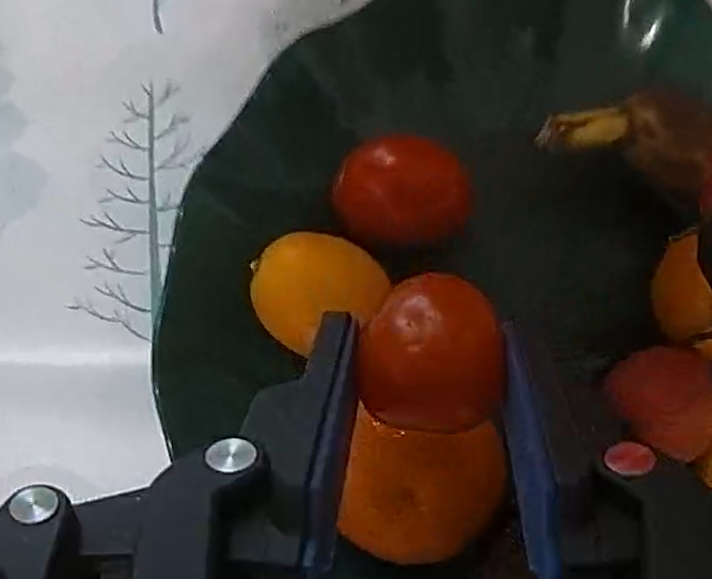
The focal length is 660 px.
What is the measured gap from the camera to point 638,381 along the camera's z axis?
0.516 ft

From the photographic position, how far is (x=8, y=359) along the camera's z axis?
0.18 m

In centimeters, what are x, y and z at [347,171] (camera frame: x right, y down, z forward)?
(-0.2, -3.0, 16.8)

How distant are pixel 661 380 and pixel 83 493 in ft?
0.54

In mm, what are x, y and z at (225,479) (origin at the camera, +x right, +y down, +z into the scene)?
(-17, 25, 81)

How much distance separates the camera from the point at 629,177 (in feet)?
0.63

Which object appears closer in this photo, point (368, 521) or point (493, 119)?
point (368, 521)

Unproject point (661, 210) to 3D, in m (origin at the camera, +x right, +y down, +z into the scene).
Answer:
(0.096, -0.022, 0.190)

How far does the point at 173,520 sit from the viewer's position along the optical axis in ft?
0.24

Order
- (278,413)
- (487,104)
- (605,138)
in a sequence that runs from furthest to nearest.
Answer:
(487,104), (605,138), (278,413)

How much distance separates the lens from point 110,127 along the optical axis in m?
0.20

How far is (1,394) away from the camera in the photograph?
18.0cm

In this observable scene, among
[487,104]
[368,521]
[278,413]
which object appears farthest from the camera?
[487,104]

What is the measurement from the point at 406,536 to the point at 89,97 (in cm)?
16.3

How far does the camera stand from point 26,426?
0.587 ft

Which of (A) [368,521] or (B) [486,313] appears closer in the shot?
(B) [486,313]

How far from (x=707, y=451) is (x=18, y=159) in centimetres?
22.4

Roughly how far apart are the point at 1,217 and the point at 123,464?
0.09 metres

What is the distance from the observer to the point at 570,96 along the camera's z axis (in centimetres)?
19.4

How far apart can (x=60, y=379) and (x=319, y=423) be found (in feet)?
0.40

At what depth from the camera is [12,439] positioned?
17.8 cm

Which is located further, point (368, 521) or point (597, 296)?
point (597, 296)

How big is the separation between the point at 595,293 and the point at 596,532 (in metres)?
0.12
